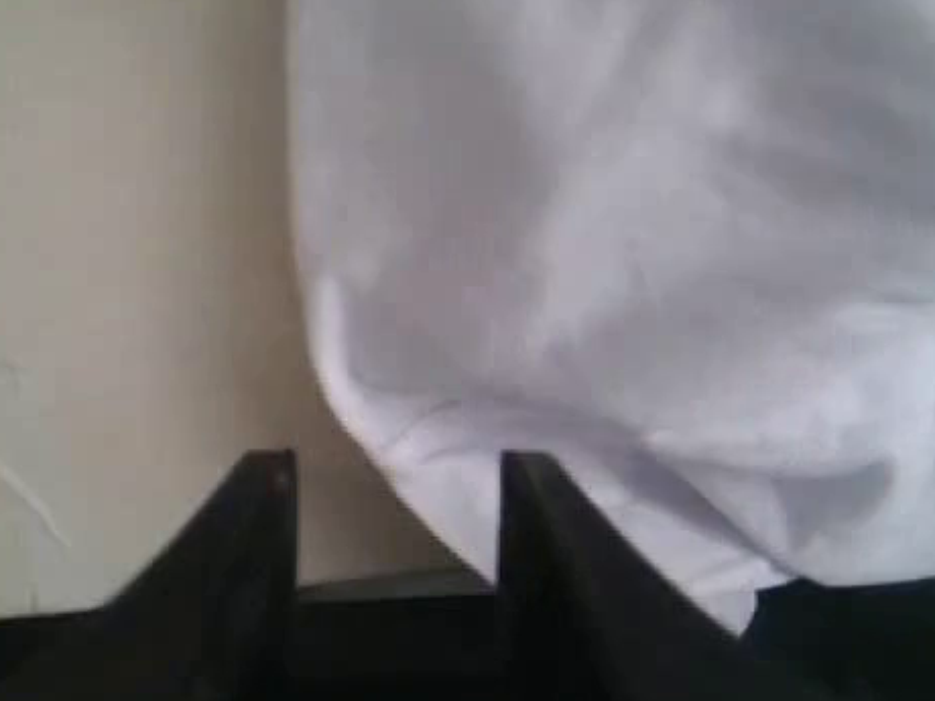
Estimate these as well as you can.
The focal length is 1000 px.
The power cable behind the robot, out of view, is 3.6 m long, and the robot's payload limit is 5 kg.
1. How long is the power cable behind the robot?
3.6 m
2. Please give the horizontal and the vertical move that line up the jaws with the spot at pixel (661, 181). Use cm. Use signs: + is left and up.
-5.7, +1.1
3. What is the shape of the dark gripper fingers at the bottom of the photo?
Wedge-like, with slanted edges
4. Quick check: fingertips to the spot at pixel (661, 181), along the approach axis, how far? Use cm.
10.8
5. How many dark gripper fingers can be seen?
There are two dark gripper fingers.
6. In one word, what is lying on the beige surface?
Cloth
